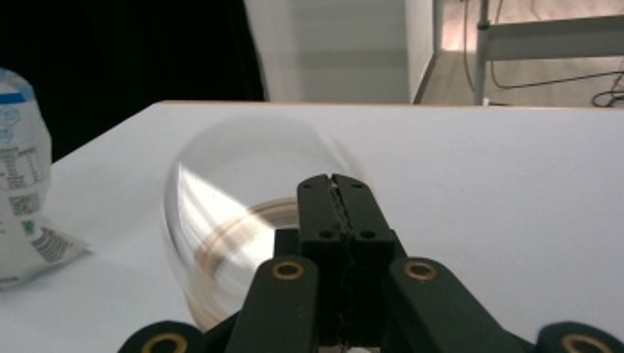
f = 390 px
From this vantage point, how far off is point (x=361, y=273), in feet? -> 0.3 feet
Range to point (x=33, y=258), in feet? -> 1.0 feet
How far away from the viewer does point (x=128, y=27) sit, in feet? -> 4.2 feet
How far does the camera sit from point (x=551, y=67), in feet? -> 6.9 feet
